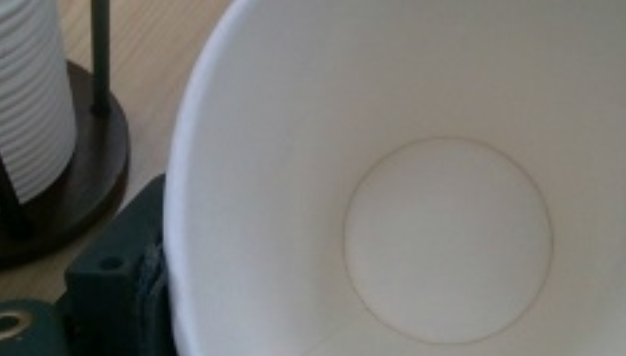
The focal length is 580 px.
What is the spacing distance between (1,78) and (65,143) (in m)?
0.052

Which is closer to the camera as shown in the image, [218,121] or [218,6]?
[218,121]

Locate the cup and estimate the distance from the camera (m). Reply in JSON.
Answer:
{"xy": [472, 218], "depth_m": 0.110}

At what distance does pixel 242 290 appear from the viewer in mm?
81

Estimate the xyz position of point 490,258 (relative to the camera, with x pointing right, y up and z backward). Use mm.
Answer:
(34, -15, -108)

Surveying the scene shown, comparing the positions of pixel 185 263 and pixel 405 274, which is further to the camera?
pixel 405 274

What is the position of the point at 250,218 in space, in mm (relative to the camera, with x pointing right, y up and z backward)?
(-9, -6, -84)

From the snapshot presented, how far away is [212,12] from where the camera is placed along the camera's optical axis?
0.333 metres

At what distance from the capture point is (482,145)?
0.344ft

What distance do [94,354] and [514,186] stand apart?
0.247 ft

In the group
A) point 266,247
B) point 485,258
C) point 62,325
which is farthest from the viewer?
point 485,258

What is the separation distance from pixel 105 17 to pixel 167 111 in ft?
0.222

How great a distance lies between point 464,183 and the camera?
110mm

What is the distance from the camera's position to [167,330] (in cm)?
7.4

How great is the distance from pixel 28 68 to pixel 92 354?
148 millimetres

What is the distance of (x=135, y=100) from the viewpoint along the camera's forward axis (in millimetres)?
284

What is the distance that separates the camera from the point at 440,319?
0.110 m

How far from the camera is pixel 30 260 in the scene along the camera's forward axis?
0.737ft
